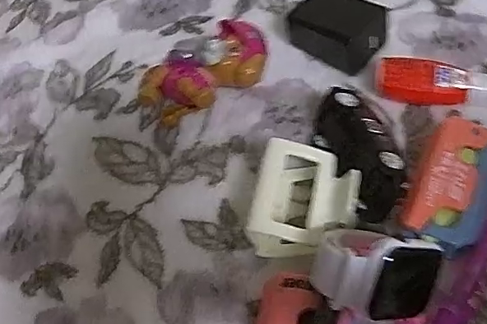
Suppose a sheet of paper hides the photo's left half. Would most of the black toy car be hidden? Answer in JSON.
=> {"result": "no"}
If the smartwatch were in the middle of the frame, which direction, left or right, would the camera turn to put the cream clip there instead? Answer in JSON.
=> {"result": "left"}
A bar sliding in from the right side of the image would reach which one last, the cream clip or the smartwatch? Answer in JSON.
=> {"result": "the cream clip"}
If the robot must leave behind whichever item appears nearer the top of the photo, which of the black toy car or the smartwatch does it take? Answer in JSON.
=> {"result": "the smartwatch"}
